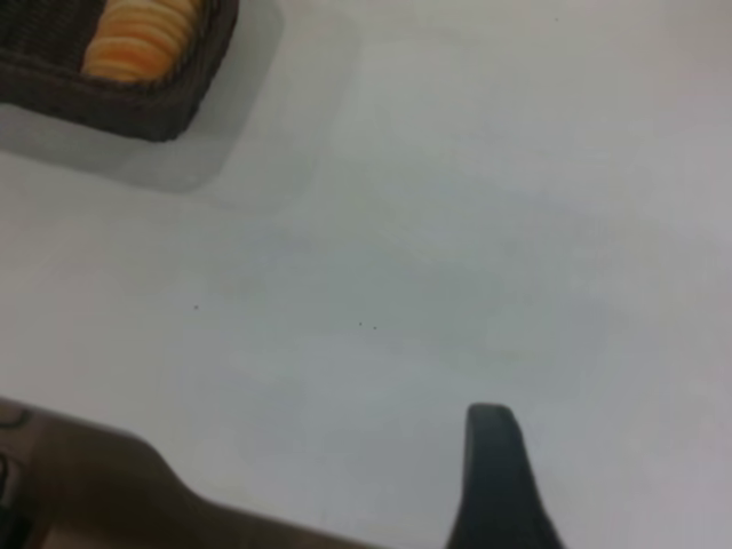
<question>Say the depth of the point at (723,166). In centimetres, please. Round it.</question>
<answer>52 cm, roughly.</answer>
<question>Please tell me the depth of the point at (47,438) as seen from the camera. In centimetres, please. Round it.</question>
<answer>Close to 41 cm.</answer>
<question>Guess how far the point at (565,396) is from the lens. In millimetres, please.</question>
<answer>Looks like 440 mm.</answer>
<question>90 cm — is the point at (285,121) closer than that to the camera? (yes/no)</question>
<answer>Yes</answer>
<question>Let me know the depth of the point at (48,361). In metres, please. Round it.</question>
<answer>0.43 m.</answer>
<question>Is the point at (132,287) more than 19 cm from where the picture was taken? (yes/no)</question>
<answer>Yes</answer>
